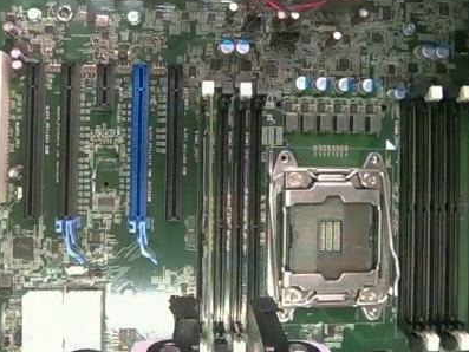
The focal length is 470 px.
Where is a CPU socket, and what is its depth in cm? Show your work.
Position in the image: (333, 258)
Edge pixels: (332, 305), (334, 167)
Apparent size = √((334 - 332)² + (305 - 167)²) = 138 px
Actual size ≈ 8.4 cm
Depth = focal length · actual size / apparent size = 470 · 8.4 / 138 = 28.6 cm
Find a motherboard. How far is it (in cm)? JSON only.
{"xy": [220, 151], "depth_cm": 28.1}
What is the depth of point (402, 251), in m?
0.285
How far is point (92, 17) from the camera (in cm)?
27.9
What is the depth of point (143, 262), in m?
0.278
